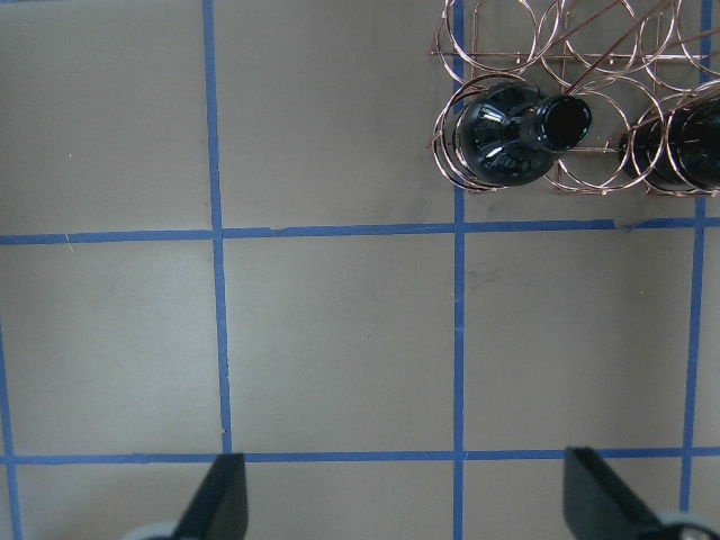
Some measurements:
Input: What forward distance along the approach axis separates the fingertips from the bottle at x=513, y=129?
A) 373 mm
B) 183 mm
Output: B)
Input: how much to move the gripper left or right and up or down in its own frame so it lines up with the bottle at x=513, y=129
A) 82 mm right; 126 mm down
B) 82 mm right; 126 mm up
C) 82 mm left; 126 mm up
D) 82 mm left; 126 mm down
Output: B)
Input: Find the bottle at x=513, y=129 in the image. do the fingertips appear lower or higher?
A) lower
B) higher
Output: A)
